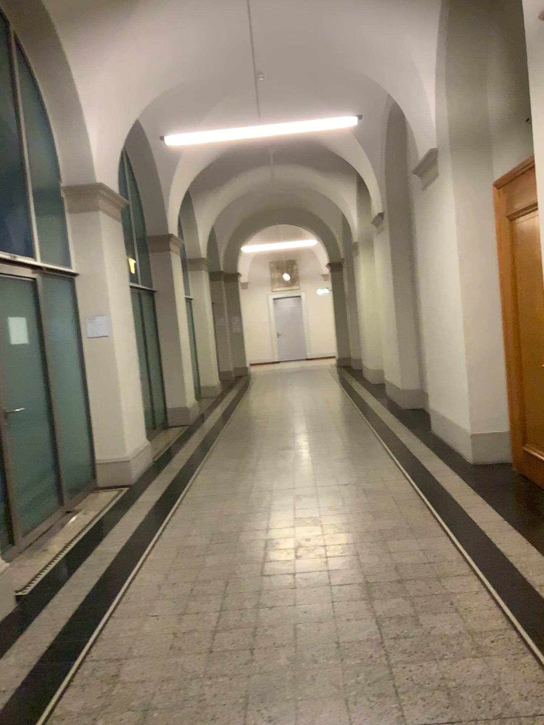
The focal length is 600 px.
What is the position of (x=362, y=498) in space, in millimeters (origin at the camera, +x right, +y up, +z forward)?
(737, -1155, 4852)

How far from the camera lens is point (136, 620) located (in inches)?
126

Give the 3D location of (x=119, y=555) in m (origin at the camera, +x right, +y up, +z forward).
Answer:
(-1.04, -1.37, 4.14)

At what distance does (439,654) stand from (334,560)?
45.0 inches

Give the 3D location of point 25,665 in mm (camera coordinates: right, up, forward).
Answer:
(-1159, -1471, 2859)

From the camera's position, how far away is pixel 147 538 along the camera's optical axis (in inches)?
173

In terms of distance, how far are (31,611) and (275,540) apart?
1563mm

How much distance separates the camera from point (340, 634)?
286 cm

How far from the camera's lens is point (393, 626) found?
288 centimetres

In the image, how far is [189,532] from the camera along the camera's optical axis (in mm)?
4426

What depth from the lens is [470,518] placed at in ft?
13.8

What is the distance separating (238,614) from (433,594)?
1.02m

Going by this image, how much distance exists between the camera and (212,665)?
8.86ft

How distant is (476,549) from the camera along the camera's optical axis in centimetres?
368

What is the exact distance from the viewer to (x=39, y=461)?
4.88 meters

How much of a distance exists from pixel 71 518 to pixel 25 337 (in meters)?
1.51
